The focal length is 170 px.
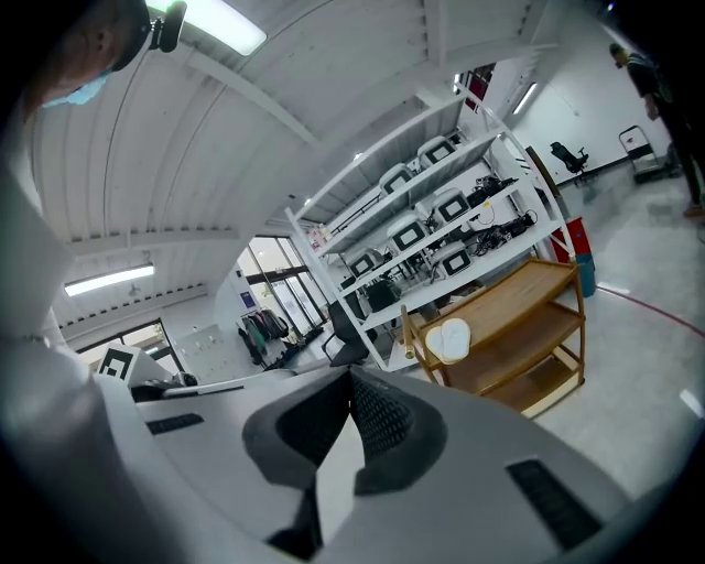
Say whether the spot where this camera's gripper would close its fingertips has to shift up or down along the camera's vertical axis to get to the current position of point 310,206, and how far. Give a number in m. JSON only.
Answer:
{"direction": "up", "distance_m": 0.767}

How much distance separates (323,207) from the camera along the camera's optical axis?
159.1 centimetres

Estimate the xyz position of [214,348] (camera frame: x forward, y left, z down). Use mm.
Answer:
(2521, 2580, 1177)

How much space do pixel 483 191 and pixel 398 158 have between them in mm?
848

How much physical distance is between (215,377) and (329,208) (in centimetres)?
334.4

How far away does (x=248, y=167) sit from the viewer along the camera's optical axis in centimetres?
155.1

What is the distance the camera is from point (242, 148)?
1.282 metres

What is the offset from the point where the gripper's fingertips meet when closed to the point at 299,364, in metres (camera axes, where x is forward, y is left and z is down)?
(3.499, 1.206, 1.767)

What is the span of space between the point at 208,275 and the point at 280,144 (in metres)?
2.883

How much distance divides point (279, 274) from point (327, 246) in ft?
16.347

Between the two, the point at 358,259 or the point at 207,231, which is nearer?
the point at 358,259

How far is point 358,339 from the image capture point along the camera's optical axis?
193.7cm

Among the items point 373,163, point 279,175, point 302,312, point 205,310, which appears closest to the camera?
point 373,163

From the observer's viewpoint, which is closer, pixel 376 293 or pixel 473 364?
pixel 473 364

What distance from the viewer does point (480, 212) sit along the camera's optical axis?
935 millimetres

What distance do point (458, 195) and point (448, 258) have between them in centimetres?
52.4

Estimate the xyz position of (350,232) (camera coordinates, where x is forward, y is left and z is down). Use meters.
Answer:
(1.371, 0.001, -0.452)

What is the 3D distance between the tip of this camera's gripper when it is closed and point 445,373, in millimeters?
767

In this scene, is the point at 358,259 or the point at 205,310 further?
the point at 205,310

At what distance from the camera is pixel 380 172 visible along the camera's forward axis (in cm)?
150.2

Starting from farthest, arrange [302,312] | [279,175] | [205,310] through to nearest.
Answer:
[302,312]
[205,310]
[279,175]

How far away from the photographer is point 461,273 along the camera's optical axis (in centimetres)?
122.0

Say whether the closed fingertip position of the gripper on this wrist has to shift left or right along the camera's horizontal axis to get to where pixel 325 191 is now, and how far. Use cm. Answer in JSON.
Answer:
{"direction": "left", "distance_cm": 21.0}

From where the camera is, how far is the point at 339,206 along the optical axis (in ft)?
5.791

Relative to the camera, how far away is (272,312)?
13.377ft

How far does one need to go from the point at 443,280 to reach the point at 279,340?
4.219 m

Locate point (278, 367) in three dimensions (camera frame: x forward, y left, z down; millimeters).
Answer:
(3373, 1640, 1828)
